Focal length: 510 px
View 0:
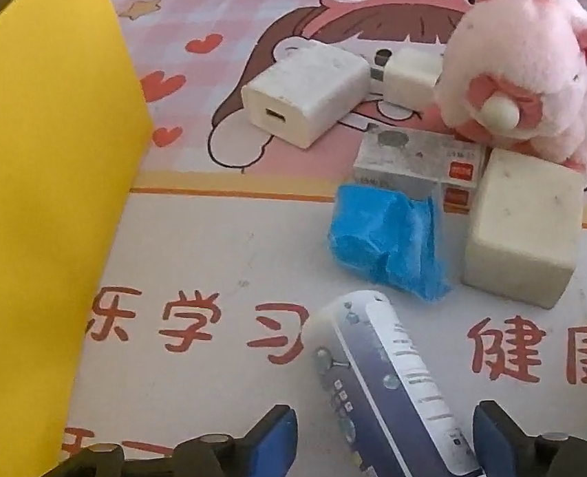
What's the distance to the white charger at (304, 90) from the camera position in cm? 23.5 cm
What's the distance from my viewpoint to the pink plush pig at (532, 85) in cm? 15.3 cm
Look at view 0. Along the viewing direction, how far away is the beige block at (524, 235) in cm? 17.0 cm
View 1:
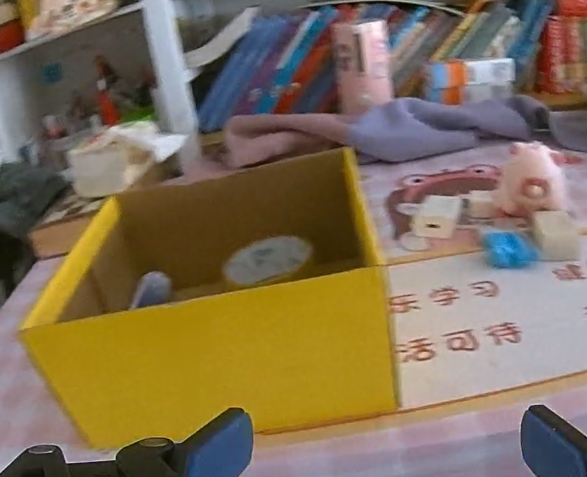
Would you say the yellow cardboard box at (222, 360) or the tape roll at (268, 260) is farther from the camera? the tape roll
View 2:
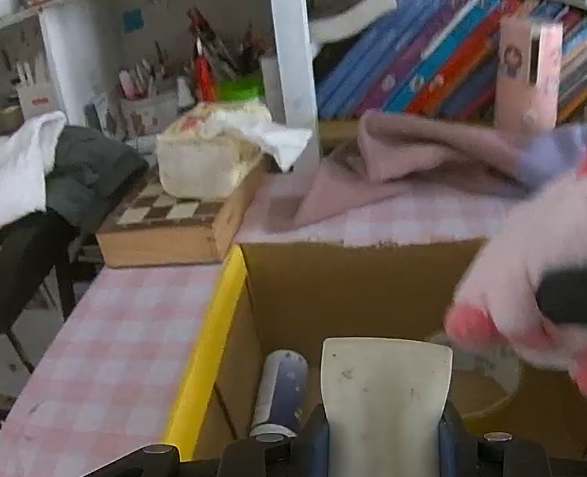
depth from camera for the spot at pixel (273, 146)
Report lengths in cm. 49.3 cm
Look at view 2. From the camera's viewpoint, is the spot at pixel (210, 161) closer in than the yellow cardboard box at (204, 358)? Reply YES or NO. NO
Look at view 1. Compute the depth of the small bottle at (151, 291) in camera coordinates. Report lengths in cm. 47.7 cm
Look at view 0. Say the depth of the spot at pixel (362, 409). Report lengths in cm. 14.1 cm
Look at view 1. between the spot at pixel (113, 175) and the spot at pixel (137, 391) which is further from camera the spot at pixel (113, 175)
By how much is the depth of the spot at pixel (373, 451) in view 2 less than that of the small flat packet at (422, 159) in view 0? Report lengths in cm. 10.0 cm
